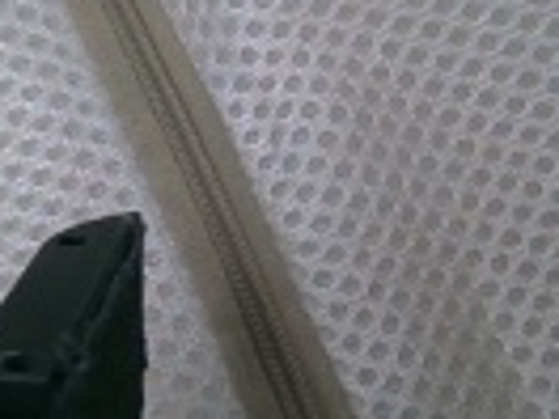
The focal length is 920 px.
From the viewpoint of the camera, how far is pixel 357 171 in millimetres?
137

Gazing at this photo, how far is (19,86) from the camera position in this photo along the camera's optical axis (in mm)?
136

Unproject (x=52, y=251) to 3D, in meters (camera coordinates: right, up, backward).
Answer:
(-0.022, -0.004, -0.090)

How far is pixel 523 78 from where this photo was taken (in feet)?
0.458

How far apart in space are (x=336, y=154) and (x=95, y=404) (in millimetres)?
69

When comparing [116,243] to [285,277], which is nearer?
[116,243]

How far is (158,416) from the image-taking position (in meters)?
0.117

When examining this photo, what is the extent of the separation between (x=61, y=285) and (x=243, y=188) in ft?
0.165

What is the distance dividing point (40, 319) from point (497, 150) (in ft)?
0.268

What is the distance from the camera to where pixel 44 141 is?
12.8cm

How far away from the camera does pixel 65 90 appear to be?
13.5 cm

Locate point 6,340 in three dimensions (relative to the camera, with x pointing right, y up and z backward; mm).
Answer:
(-22, -11, -75)

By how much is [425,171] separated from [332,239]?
0.056ft

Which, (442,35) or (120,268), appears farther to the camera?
(442,35)

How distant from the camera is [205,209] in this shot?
12.3cm

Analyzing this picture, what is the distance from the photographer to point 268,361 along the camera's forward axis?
0.428 ft

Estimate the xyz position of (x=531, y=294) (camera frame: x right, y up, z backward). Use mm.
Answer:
(36, -12, -132)

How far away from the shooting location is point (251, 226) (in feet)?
0.417

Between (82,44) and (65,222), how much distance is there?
3.4 centimetres

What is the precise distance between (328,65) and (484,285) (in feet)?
0.132
